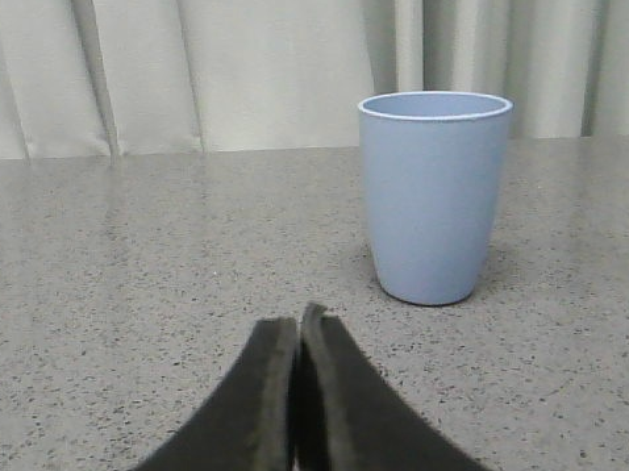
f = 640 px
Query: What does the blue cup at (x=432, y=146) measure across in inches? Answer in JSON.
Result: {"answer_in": 2.6}
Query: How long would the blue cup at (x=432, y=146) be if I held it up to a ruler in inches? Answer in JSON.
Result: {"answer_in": 4.8}
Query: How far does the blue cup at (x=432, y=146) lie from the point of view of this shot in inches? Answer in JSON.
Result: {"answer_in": 12.0}
